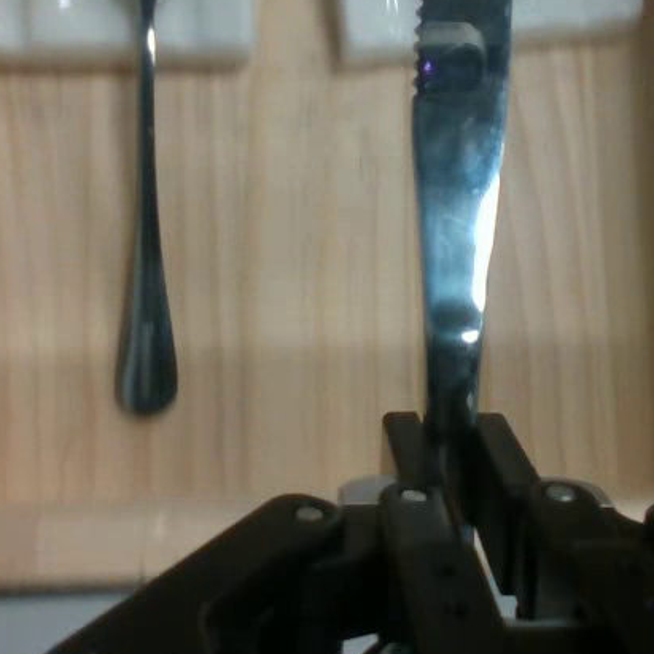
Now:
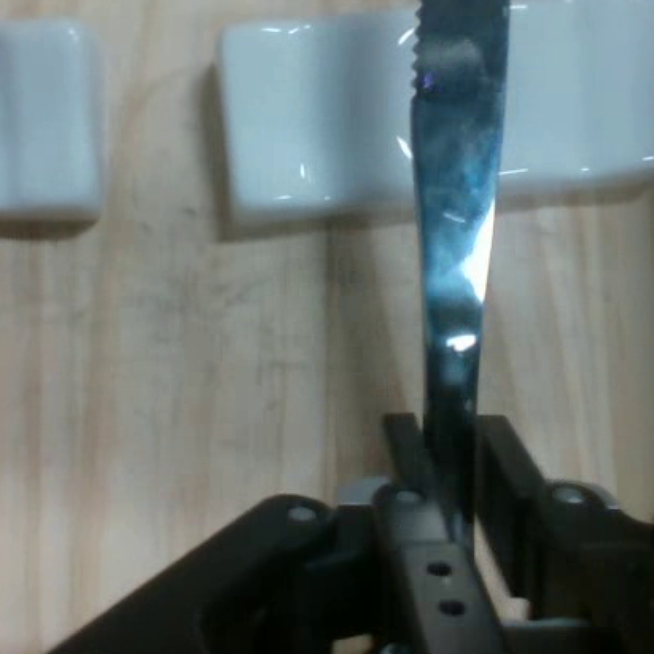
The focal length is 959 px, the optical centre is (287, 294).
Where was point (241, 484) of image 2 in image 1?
[350, 240]
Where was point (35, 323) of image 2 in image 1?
[210, 135]
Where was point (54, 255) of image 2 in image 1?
[222, 85]
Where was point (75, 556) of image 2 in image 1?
[242, 286]
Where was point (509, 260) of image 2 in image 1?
[532, 89]
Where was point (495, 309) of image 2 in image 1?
[522, 123]
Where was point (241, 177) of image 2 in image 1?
[351, 29]
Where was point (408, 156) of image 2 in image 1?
hidden
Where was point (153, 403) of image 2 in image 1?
[290, 187]
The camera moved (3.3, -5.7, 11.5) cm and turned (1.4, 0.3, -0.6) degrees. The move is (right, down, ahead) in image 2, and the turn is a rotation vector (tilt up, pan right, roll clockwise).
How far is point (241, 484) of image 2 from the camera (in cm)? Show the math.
Match in image 1: (350, 240)
Lens distortion: small
With the camera's turn undone = (350, 240) rotated by (-1.4, -0.3, 0.6) degrees = (345, 264)
Parallax in y = 264 - 484 = -220 px
Pixels from centre = 264 - 294 = -30 px
Depth = (focal length × move down - pixels from centre × move ahead) / parallax = (959 × (-5.7) - (-30) × 11.5) / (-220) = (-5466.3 - (-345)) / (-220) = -5121.3 / (-220) = 23.3 cm
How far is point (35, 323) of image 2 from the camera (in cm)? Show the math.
Match in image 1: (210, 135)
Lens distortion: small
With the camera's turn undone = (210, 135) rotated by (-1.4, -0.3, 0.6) degrees = (207, 158)
Parallax in x = 207 - 35 = 172 px
Pixels from centre = 207 - 287 = -80 px
Depth = (focal length × move right - pixels from centre × move ahead) / parallax = (959 × 3.3 - (-80) × 11.5) / 172 = (3164.7 - (-920)) / 172 = 4084.7 / 172 = 23.7 cm
